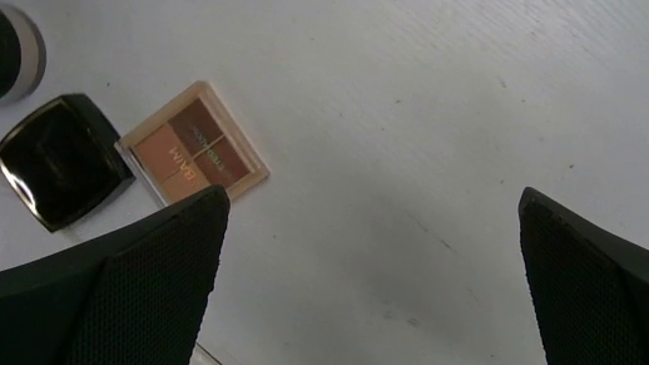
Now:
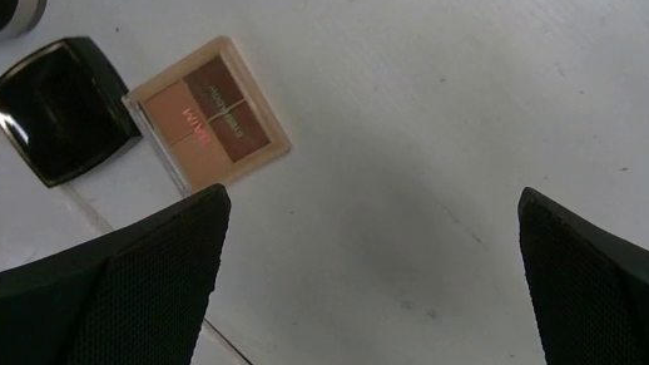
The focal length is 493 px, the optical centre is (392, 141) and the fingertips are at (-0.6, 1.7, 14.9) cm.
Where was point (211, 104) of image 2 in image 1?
[194, 142]
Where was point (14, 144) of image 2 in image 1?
[19, 196]
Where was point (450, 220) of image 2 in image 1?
[420, 230]
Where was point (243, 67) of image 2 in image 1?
[221, 106]
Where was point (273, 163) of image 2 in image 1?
[253, 191]
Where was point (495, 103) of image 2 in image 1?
[448, 118]
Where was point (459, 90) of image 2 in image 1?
[414, 110]
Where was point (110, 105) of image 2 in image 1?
[105, 152]
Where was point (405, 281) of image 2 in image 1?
[385, 292]
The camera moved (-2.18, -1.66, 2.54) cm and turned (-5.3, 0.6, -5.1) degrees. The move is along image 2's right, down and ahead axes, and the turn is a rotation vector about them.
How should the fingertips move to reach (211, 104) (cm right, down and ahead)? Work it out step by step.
Match in image 1: (194, 142)
Lens distortion: small
With the camera's turn undone = (194, 142) rotated by (5.3, -0.6, 5.1) degrees = (190, 78)
Shift in y = 78 − 104 = -26 px
Pixels from centre = 78 − 141 = -63 px
Depth = (focal length × move down − pixels from centre × move ahead) ÷ shift = (493 × (-1.66) − (-63) × 2.54) ÷ (-26) = (-818.38 − (-160.02)) ÷ (-26) = -658.36 ÷ (-26) = 25.3 cm
Right of the camera = (x − centre x) × depth ÷ focal length = (211 − 392) × 25.3 ÷ 493 = -9.3 cm
Down from the camera = (y − centre y) × depth ÷ focal length = (104 − 141) × 25.3 ÷ 493 = -1.9 cm
From the fingertips = (right, down, depth) − fingertips = (-9.3, -1.9, 25.3) − (-0.6, 1.7, 14.9) = (-8.7, -3.6, 10.4) cm
Is that point where the fingertips would close? no
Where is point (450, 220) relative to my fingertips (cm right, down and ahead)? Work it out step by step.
Match in image 1: (420, 230)
Lens distortion: small
With the camera's turn undone = (420, 230) rotated by (5.3, -0.6, 5.1) degrees = (409, 185)
Shift in x = 409 − 450 = -41 px
Pixels from centre = 409 − 392 = 17 px
Depth = (focal length × move right − pixels from centre × move ahead) ÷ shift = (493 × (-2.18) − 17 × 2.54) ÷ (-41) = (-1074.74 − 43.18) ÷ (-41) = -1117.92 ÷ (-41) = 27.3 cm
Right of the camera = (x − centre x) × depth ÷ focal length = (450 − 392) × 27.3 ÷ 493 = 3.2 cm
Down from the camera = (y − centre y) × depth ÷ focal length = (220 − 141) × 27.3 ÷ 493 = 4.4 cm
From the fingertips = (right, down, depth) − fingertips = (3.2, 4.4, 27.3) − (-0.6, 1.7, 14.9) = (3.8, 2.7, 12.4) cm
Is that point where the fingertips would close? no
